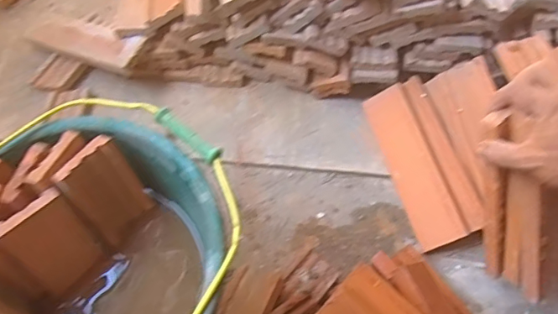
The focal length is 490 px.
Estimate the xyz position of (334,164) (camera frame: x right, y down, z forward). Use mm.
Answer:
(80, 10, 716)

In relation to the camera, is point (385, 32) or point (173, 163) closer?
point (173, 163)

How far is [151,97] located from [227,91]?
0.121 metres

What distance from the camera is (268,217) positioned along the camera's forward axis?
685 millimetres

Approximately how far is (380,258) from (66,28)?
0.595 m

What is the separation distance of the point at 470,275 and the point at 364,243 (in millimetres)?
142

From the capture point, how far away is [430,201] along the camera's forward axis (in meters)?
0.657

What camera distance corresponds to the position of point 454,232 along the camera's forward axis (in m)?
0.637

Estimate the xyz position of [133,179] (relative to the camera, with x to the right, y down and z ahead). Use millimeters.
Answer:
(-154, 24, 520)

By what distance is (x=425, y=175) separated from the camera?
66.4 cm

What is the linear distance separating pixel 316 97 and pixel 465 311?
37.2 cm

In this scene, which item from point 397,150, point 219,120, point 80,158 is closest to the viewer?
point 80,158

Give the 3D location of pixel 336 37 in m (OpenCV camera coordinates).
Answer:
(0.081, -0.167, 0.692)

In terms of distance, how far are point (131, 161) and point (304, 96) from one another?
35.1 centimetres

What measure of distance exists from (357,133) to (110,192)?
388 millimetres

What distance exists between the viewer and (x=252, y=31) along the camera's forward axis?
691mm

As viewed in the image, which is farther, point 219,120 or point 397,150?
point 219,120

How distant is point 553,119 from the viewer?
0.434 metres

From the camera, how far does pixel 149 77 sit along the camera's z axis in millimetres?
778

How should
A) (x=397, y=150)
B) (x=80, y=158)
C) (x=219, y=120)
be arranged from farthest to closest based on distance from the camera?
(x=219, y=120) > (x=397, y=150) > (x=80, y=158)

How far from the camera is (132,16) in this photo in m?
0.745

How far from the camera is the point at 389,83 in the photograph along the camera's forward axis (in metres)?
0.730
